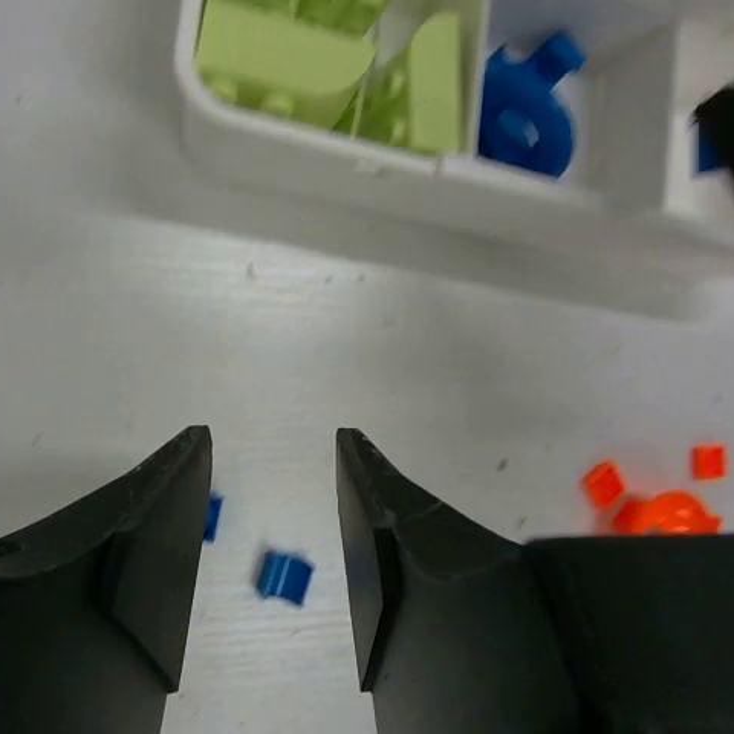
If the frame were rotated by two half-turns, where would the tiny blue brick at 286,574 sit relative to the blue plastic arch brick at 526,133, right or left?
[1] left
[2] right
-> 1
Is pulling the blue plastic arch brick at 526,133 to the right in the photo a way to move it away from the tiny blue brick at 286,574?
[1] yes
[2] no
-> 1
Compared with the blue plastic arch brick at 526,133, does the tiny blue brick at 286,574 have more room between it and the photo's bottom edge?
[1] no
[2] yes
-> 1
